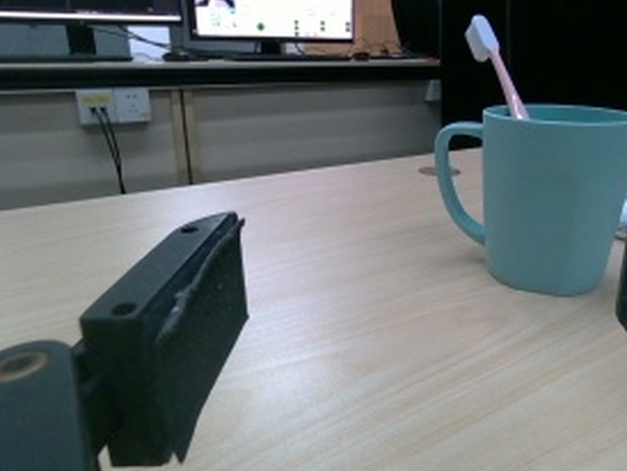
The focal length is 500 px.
Q1. Can you confirm whether the mug at (559,156) is narrower than 200 mm?
A: Yes
B: No
A1. A

Q2. To drag the toothbrush at (481,40) across to the mug at (559,156), does it go up or down in the image?
A: up
B: down
A2. B

Q3. Determine whether the mug at (559,156) must move left or right to become horizontally centred in the image.
A: right
B: left
A3. B

